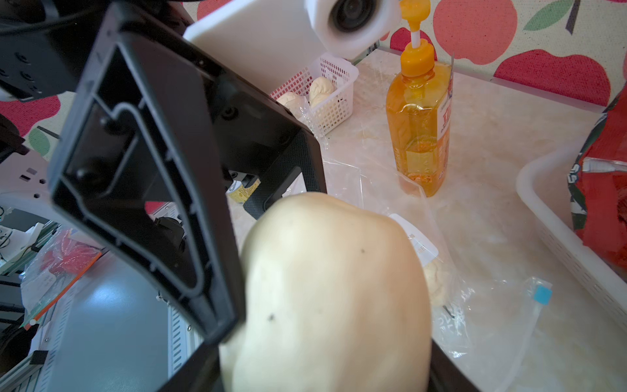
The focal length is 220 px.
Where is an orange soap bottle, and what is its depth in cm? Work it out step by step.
Pixel: (419, 125)
Opposite edges: (387, 95), (451, 99)
Apparent size = sqrt((451 - 387)**2 + (99 - 95)**2) = 64 px
True size ~ 7.5 cm
Depth = focal length * true size / apparent size = 220 * 7.5 / 64 = 25.8 cm
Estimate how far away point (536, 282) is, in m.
0.27
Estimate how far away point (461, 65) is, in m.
0.54
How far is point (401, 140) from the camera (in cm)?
30.3
